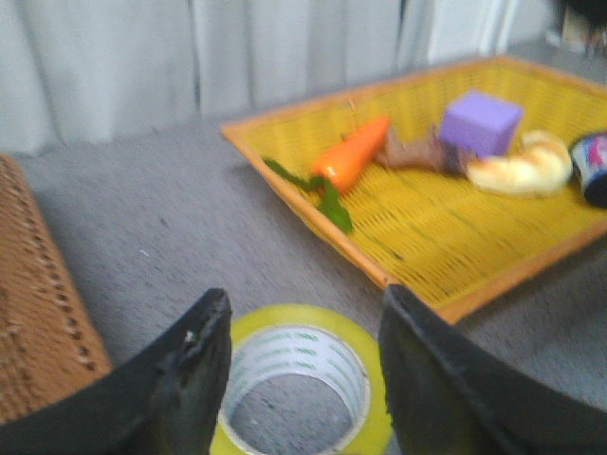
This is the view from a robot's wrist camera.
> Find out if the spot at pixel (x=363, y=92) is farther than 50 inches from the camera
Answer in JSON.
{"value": false}
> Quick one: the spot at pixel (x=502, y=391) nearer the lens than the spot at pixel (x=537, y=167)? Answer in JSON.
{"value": true}
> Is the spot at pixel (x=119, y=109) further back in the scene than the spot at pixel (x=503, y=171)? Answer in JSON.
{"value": true}
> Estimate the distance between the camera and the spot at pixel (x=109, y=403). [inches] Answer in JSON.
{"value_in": 2.5}
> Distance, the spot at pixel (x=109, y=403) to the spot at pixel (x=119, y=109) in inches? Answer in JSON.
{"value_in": 21.1}
